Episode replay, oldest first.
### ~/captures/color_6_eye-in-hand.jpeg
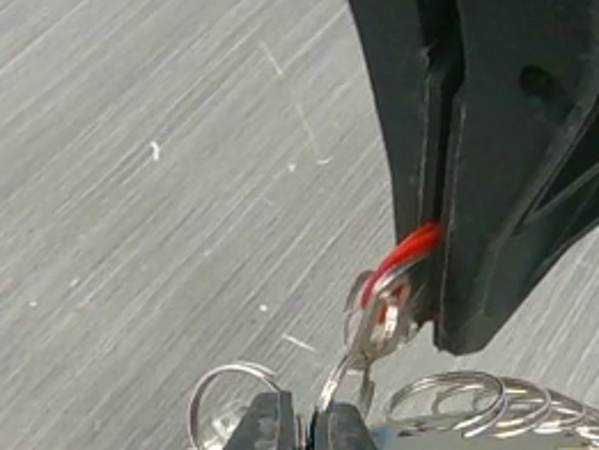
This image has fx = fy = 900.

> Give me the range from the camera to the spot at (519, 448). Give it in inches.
~7.0 in
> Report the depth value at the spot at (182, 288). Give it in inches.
~17.0 in
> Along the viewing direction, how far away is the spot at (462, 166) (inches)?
~5.2 in
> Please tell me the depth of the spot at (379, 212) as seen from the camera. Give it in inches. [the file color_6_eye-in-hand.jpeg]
~18.3 in
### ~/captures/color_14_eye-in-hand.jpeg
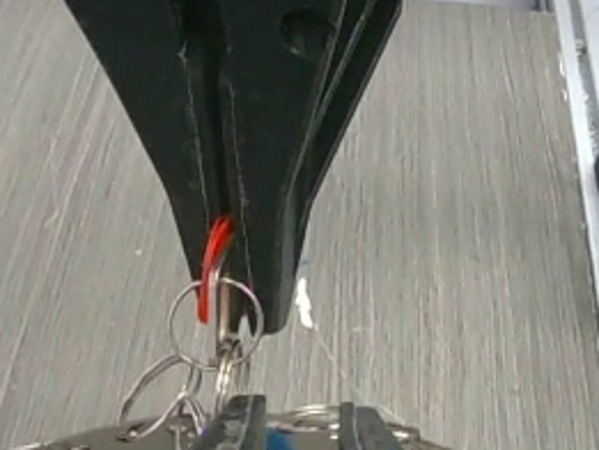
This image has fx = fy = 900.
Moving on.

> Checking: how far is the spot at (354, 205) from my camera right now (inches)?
~20.1 in
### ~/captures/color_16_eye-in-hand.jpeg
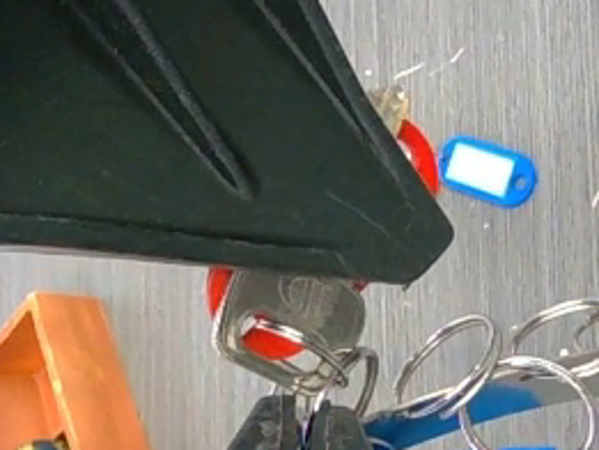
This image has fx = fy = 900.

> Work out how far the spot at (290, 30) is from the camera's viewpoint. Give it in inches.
~5.2 in
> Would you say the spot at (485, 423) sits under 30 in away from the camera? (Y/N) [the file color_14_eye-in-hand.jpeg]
Y
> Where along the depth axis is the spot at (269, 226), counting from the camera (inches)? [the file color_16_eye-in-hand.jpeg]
~5.1 in
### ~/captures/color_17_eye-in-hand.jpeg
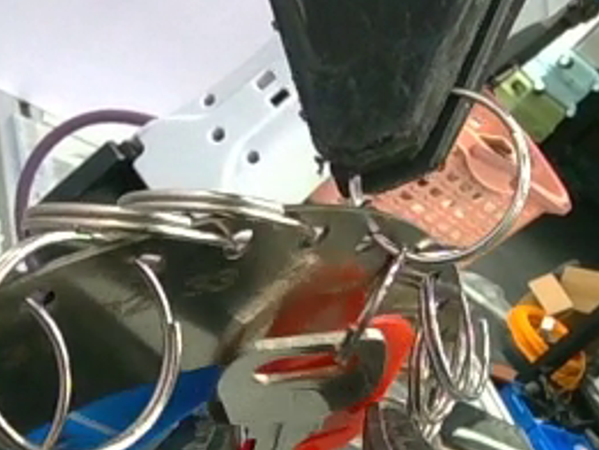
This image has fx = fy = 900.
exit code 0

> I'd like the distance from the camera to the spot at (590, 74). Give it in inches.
~195.5 in
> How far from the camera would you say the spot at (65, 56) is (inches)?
~27.5 in
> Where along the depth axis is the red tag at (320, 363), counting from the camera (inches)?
~5.7 in
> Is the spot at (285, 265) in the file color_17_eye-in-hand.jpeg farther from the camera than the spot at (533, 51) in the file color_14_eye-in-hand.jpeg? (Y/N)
N
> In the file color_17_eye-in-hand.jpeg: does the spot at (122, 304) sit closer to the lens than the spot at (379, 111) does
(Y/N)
N
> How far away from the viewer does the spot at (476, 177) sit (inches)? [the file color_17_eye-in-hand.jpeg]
~36.8 in
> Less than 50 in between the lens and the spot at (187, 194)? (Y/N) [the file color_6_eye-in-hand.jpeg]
Y
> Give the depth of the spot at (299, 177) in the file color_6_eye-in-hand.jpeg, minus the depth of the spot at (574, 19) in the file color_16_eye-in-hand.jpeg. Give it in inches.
4.5 in
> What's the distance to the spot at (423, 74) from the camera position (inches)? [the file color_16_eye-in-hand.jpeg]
~16.2 in
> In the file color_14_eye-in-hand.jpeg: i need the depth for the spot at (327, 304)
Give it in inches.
~18.1 in
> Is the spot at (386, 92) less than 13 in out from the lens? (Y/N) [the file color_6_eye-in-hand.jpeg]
Y
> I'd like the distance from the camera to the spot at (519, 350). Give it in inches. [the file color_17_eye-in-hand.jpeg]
~149.0 in
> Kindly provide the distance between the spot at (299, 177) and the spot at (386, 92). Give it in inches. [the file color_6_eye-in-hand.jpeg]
~13.3 in
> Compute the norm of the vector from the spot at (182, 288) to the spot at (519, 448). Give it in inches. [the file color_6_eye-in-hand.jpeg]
~10.8 in
